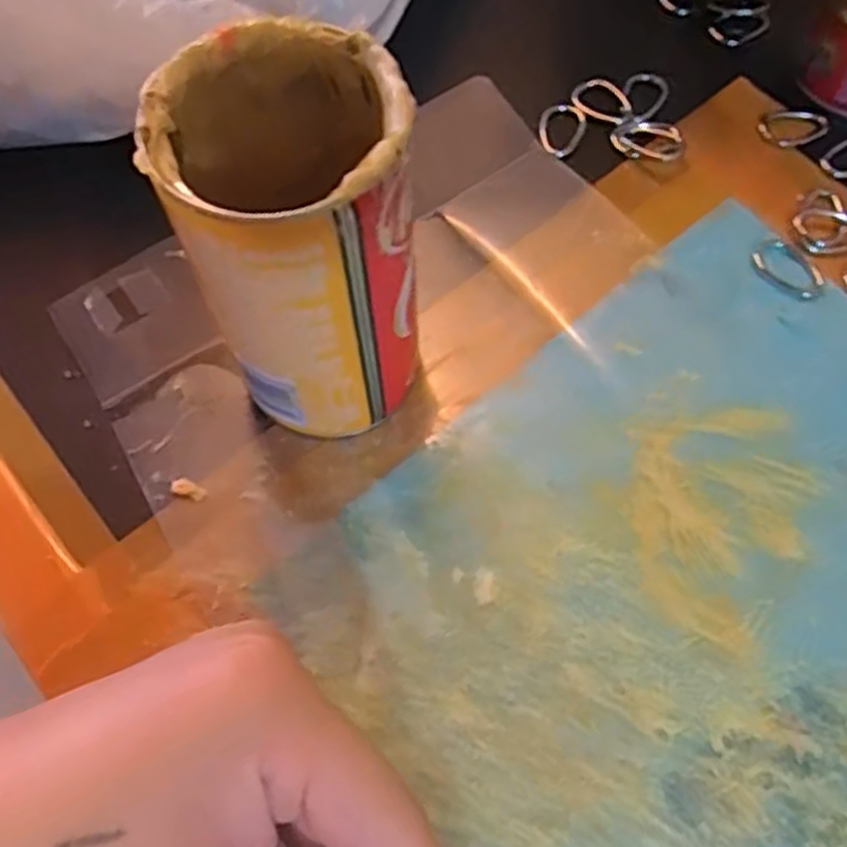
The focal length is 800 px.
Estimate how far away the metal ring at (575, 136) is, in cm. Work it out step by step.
Edge pixels: (562, 103), (562, 159)
Actual size ≈ 2.4 cm
Apparent size = 159 − 103 = 56 px
Depth = focal length × actual size ÷ apparent size = 800 × 2.4 ÷ 56 = 34.3 cm
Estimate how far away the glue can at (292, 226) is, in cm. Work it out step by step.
Edge pixels: (274, 15), (276, 422)
Actual size ≈ 11.9 cm
Apparent size = √((276 − 274)² + (422 − 15)²) = 407 px
Depth = focal length × actual size ÷ apparent size = 800 × 11.9 ÷ 407 = 23.4 cm
